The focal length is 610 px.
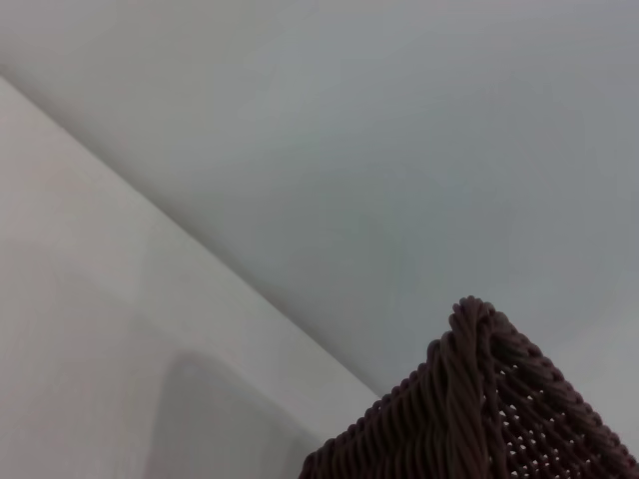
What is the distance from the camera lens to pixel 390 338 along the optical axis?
1.553 ft

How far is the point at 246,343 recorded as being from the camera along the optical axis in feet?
1.291

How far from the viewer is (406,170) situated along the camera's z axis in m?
0.400

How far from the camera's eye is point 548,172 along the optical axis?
0.400 meters

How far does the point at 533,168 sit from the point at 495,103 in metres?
0.054

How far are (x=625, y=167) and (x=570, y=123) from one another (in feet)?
0.169

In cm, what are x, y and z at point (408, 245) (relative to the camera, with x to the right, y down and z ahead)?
(6.8, 0.3, 43.0)

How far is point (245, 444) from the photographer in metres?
0.326

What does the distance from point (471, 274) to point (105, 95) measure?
0.275 metres

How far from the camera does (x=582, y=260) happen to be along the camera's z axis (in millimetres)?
436

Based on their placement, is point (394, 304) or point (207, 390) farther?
point (394, 304)

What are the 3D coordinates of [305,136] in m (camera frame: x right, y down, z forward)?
(-0.005, -0.068, 0.387)

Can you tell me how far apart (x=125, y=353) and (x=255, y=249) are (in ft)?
0.484

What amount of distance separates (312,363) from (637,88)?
0.915ft

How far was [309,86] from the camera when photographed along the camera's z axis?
0.368m

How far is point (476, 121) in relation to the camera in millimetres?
382

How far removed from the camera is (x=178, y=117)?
0.378 metres

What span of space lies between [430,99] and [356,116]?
0.046m

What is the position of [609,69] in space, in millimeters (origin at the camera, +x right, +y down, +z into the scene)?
(175, -102, 362)
